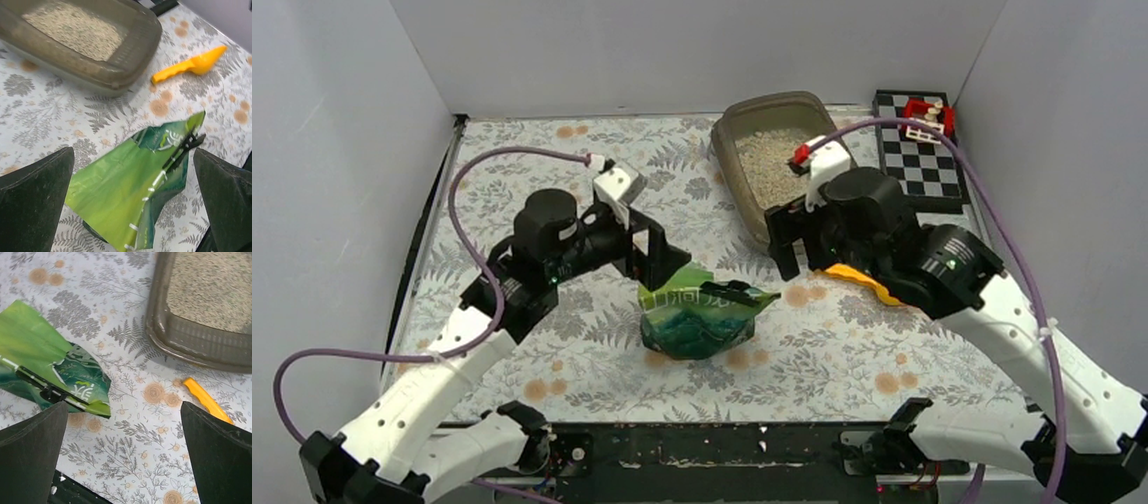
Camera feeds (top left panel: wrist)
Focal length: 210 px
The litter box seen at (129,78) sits 16.4 in from the camera.
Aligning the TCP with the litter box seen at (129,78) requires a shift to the left.
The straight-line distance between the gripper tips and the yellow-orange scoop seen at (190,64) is 17.1 in.
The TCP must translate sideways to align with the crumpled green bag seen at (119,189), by 0.8 in to the left.
